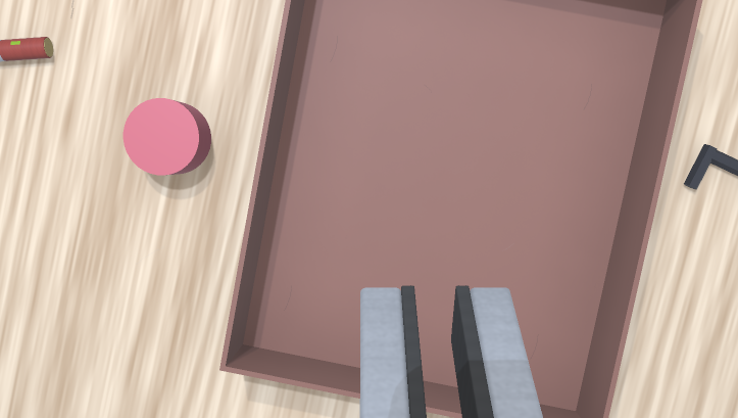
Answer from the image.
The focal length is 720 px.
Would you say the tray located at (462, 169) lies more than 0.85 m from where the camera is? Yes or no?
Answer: no
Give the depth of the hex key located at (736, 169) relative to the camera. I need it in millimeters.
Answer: 350 mm
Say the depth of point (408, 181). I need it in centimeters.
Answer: 35.9 cm
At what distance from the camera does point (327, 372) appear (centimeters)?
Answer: 34.8 cm
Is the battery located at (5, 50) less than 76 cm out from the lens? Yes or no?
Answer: yes
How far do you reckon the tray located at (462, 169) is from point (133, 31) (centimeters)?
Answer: 17.9 cm
